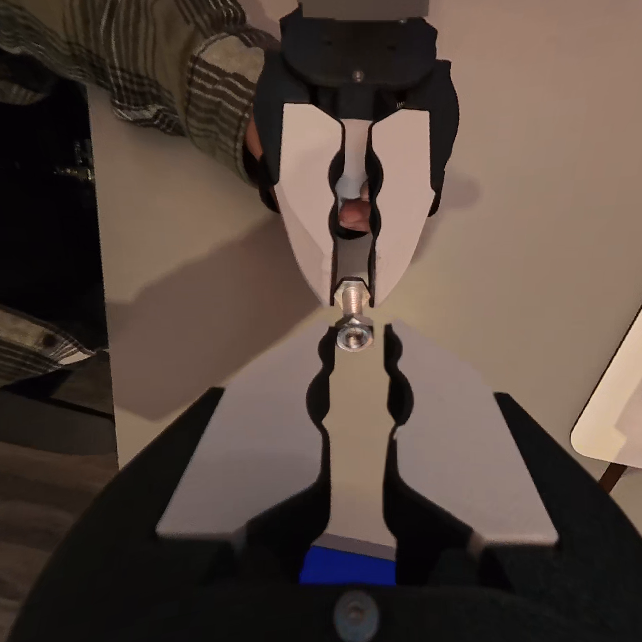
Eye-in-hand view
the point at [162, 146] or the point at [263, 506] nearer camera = The point at [263, 506].
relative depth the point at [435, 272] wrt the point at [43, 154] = -6.1cm.
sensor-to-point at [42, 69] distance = 37.6cm.
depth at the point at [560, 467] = 6.8cm.
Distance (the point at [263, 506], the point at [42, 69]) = 45.6cm.
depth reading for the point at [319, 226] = 16.2cm.
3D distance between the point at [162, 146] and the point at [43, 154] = 14.3cm.
